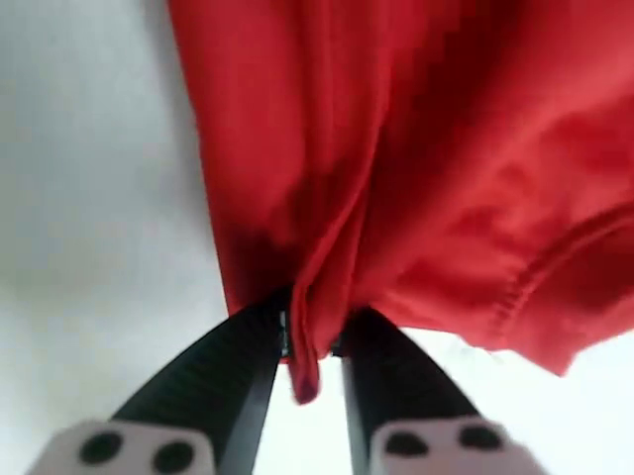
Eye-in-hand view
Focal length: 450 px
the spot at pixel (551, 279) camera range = 0.118 metres
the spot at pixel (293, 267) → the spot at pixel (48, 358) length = 0.084 metres
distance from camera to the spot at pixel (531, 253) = 0.116 metres
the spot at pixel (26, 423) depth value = 0.151 metres
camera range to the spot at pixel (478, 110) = 0.098 metres
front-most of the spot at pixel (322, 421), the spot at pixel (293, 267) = the spot at pixel (293, 267)
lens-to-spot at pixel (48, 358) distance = 0.138 metres
